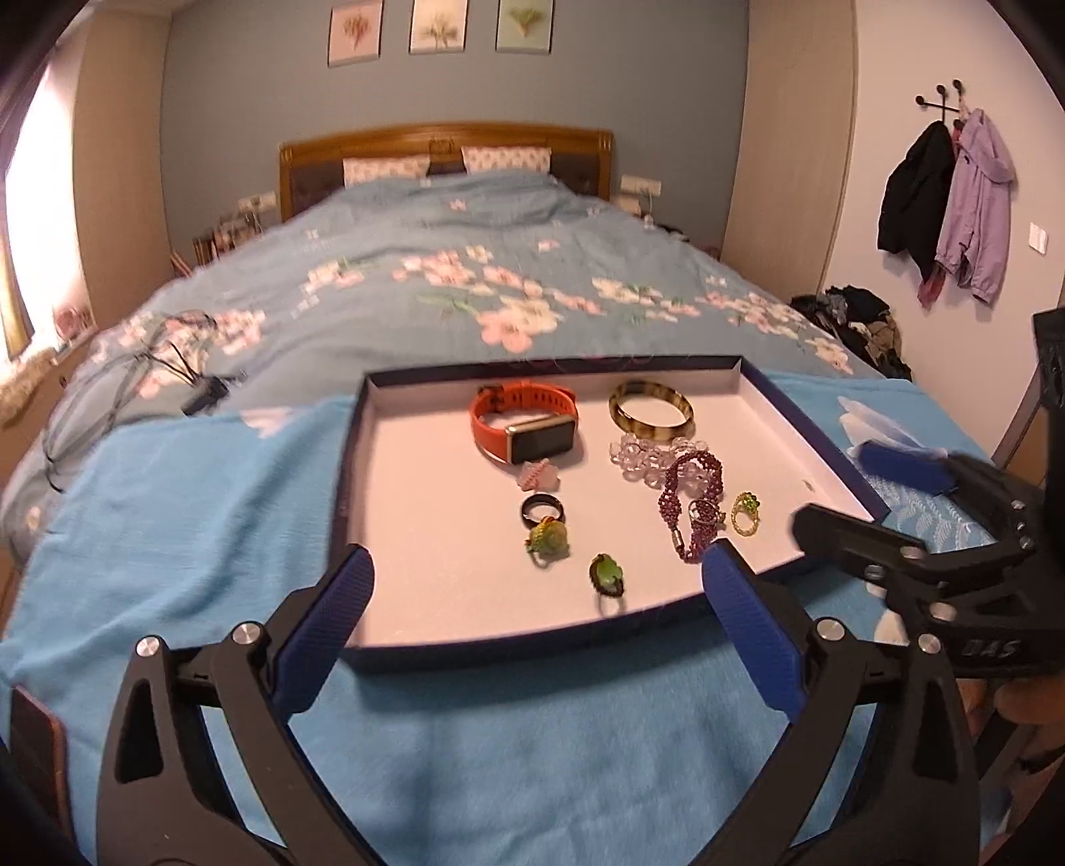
1. From the camera's point of view, which is nearer: the tray seen at (460,593) or the wooden headboard seen at (582,154)?
tray
2. The orange smartwatch seen at (541,437): how wide (centimetres)?
6.1
3. How far is the wooden headboard seen at (582,154) to the tray seen at (460,593) (centimetres)?
222.5
4. Camera-to-orange smartwatch seen at (541,437) range (centimetres)?
23.1
